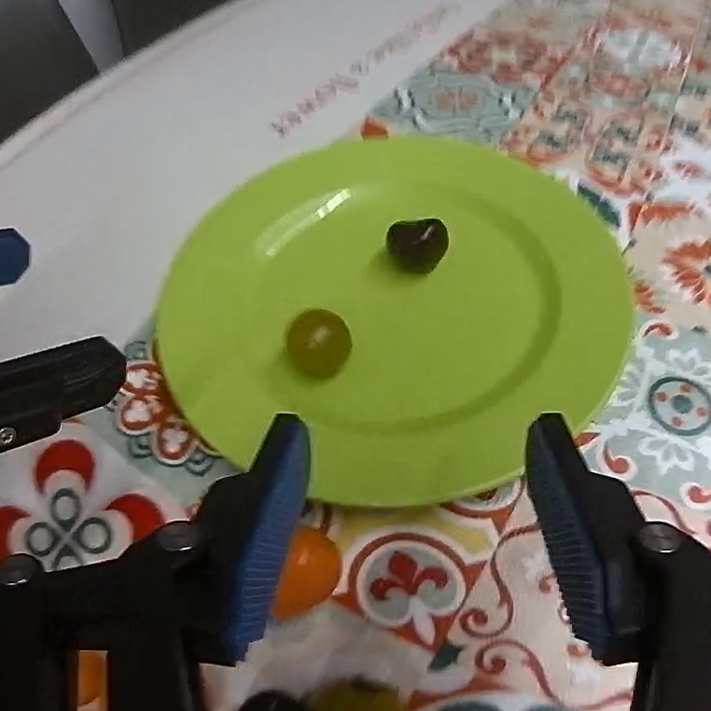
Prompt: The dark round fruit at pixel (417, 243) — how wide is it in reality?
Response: approximately 2.9 cm

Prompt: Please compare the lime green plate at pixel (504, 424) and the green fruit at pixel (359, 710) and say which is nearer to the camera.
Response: the green fruit

